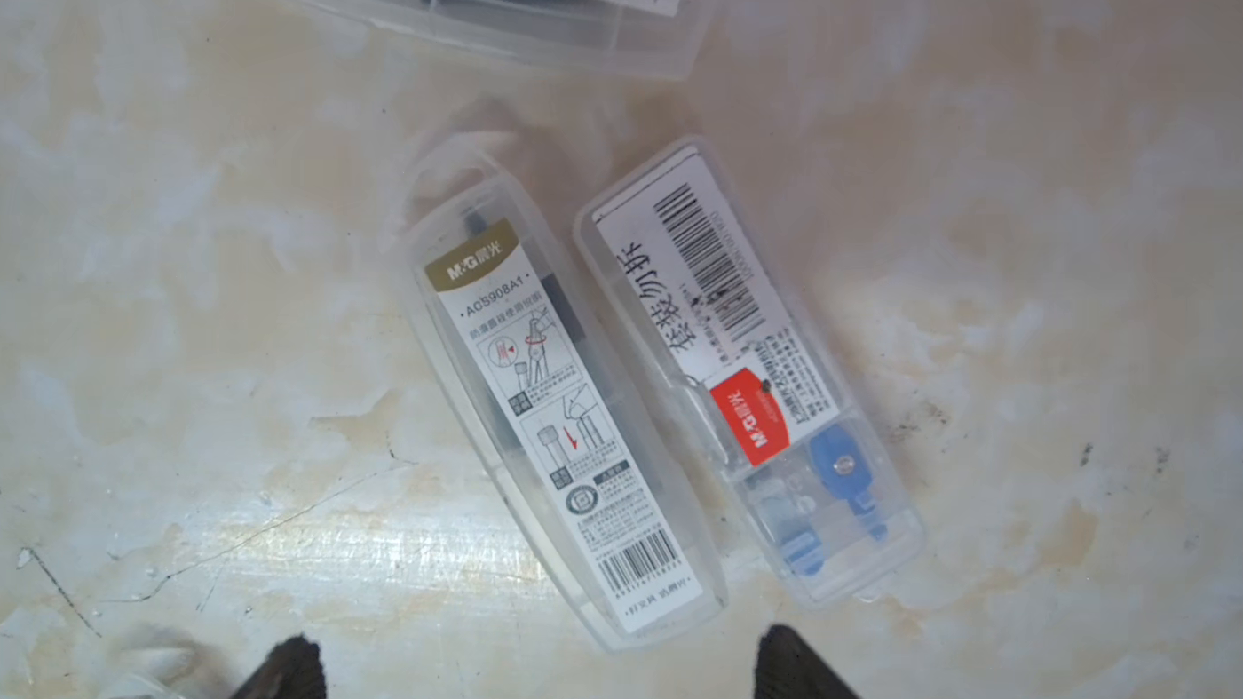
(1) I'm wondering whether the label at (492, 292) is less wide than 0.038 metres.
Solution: yep
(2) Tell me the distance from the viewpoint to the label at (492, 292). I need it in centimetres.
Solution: 15.7 centimetres
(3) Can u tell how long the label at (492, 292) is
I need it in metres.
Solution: 0.115 metres
